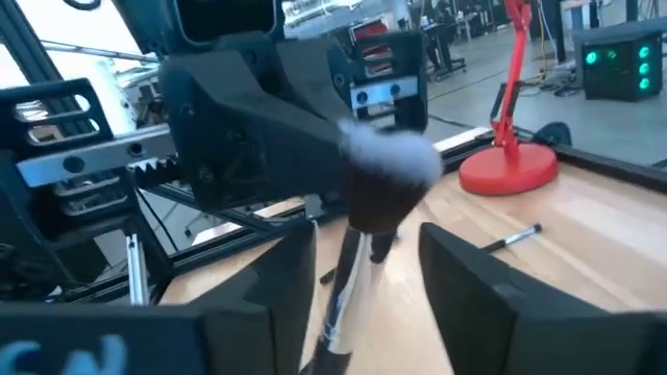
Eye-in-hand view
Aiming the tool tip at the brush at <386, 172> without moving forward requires 4 millimeters to the right and 28 millimeters up.
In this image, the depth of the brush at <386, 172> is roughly 92 millimeters.
